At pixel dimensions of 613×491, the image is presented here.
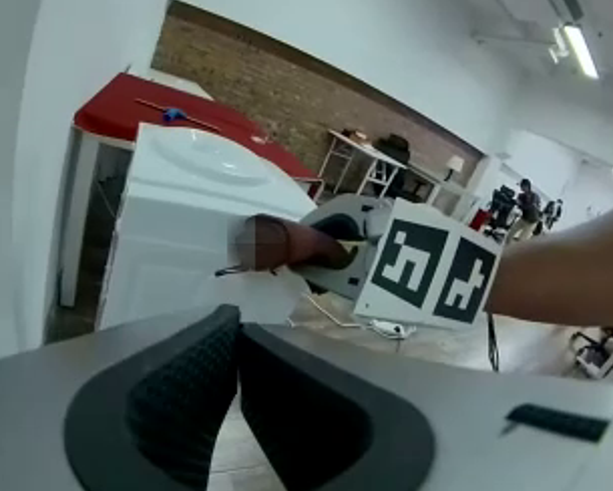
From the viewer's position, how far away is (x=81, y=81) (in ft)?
1.713

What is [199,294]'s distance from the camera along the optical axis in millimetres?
376

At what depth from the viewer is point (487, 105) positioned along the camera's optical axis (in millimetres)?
4076

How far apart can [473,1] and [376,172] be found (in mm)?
2614

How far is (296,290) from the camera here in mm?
448

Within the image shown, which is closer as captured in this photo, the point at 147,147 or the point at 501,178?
the point at 147,147

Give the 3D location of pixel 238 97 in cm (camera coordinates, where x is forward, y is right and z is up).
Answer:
(263.1, -62.5, 141.9)

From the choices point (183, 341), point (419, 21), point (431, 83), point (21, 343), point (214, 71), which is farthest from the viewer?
point (431, 83)

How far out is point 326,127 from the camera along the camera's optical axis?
10.664ft

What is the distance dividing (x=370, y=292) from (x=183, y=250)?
8.16 inches

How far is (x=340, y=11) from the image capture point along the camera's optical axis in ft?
8.058

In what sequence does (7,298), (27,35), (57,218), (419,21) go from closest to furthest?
1. (27,35)
2. (7,298)
3. (57,218)
4. (419,21)

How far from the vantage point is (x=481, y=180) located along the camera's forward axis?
4.846 m

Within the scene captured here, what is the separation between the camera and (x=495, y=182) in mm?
5047

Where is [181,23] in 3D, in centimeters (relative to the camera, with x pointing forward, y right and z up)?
(199.6, -101.2, 189.9)

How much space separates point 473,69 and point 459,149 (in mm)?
1206

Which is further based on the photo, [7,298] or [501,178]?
[501,178]

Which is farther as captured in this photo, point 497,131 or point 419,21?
point 497,131

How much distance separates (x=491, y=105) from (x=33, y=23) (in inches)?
210.03

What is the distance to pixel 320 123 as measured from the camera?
10.462 feet

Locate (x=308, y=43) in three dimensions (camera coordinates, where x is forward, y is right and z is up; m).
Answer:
(2.537, 0.096, 1.924)

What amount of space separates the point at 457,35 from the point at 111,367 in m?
4.499

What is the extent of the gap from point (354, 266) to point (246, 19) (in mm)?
2792
